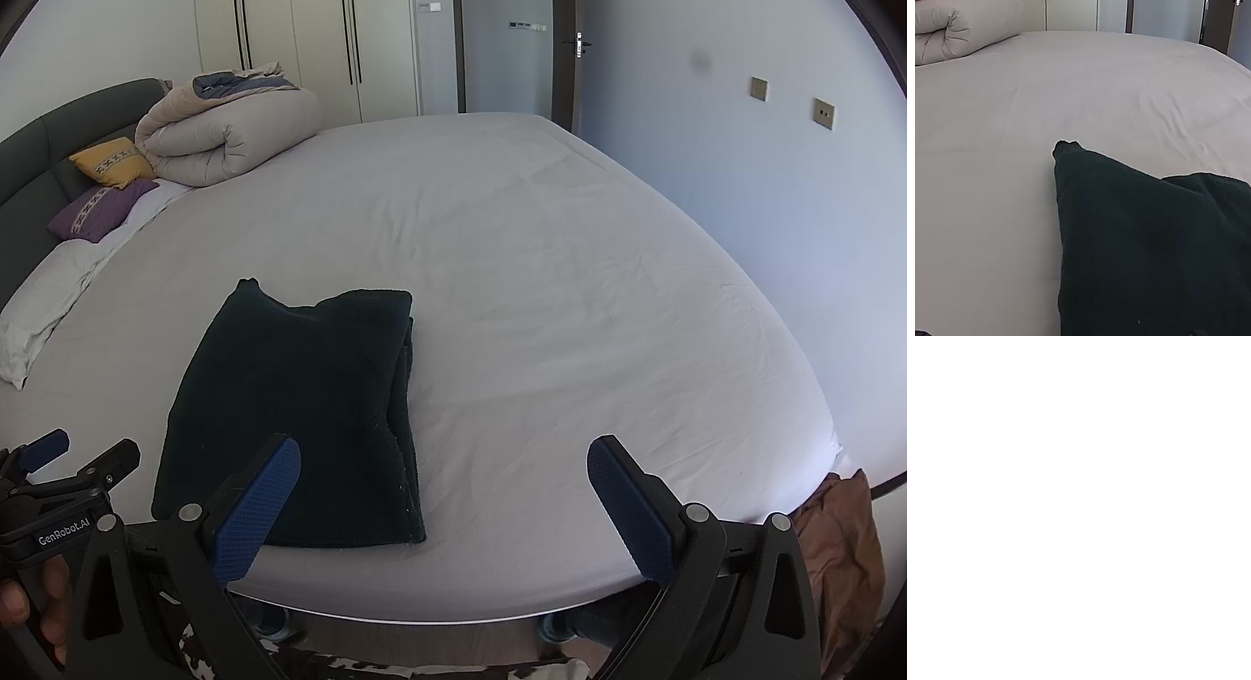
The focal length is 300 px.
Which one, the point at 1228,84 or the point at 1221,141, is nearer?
the point at 1221,141

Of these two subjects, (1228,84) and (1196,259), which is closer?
(1196,259)

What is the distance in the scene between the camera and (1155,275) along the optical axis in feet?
0.738

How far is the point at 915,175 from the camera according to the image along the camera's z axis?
385mm

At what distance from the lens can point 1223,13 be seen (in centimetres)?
210.8

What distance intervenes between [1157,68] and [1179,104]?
32.4 centimetres

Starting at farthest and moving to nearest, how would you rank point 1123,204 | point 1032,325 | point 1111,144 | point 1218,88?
point 1218,88, point 1111,144, point 1123,204, point 1032,325

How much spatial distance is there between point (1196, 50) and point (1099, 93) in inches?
36.98

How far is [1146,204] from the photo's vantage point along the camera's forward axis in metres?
0.292

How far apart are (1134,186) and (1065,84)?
47.3 cm

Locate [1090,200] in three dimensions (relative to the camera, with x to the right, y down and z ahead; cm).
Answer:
(0.7, 3.2, 29.7)

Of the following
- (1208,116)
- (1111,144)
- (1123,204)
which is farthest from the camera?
(1208,116)

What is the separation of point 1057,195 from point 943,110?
1.341 ft

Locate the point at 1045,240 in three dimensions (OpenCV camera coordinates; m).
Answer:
(-0.039, 0.074, 0.295)

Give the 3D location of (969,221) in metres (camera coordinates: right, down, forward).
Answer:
(-0.127, 0.057, 0.311)

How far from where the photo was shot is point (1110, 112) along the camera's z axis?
57.3cm

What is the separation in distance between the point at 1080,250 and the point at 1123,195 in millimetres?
82

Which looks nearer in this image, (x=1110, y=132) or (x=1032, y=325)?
(x=1032, y=325)

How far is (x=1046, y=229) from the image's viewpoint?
1.011 ft

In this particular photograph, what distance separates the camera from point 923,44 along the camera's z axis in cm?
106.0

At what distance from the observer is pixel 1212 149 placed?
47.2cm

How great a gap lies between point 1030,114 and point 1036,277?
1.210 ft

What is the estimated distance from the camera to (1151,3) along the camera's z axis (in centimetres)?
307.6
